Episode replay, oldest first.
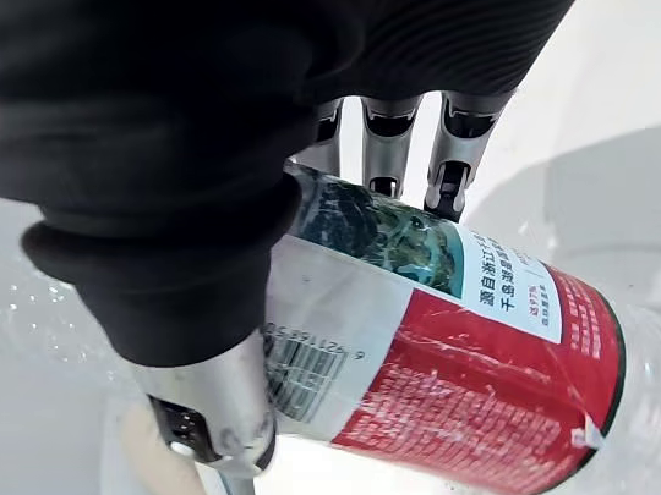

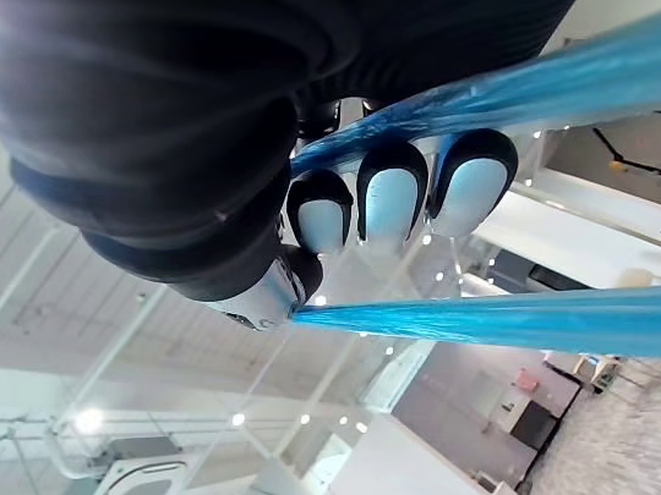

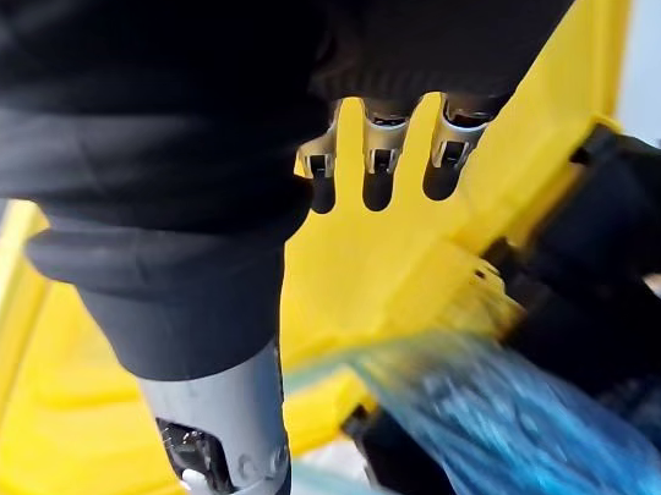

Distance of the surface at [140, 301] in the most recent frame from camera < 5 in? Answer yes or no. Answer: yes
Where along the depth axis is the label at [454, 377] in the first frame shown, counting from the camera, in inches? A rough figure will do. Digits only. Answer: 3
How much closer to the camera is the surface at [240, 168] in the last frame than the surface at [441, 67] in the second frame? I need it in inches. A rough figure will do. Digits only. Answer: 1
